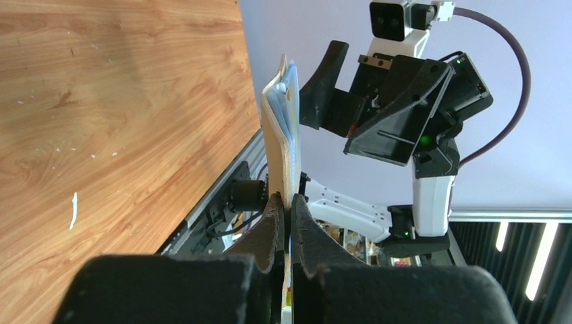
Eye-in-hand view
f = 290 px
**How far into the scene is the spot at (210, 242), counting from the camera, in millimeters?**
About 498 millimeters

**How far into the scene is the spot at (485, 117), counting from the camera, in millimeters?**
About 709 millimeters

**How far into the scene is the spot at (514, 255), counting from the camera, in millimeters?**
About 3404 millimeters

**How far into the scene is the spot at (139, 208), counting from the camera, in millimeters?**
About 344 millimeters

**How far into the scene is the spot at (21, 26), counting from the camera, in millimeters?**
About 227 millimeters

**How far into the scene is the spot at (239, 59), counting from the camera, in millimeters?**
About 654 millimeters

